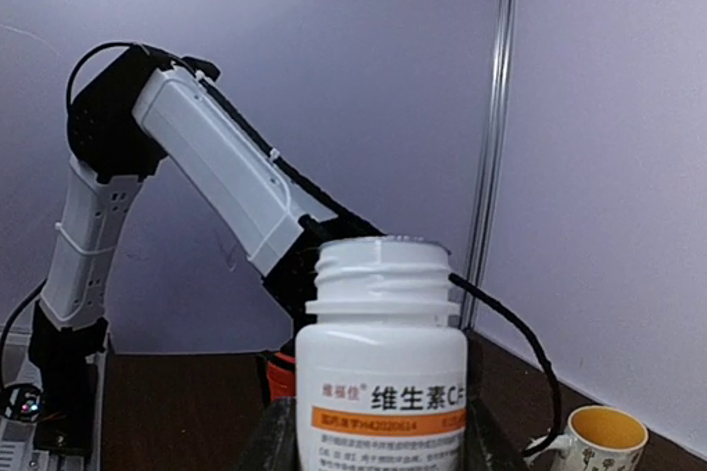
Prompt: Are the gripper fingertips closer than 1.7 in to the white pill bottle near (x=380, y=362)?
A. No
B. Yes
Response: B. Yes

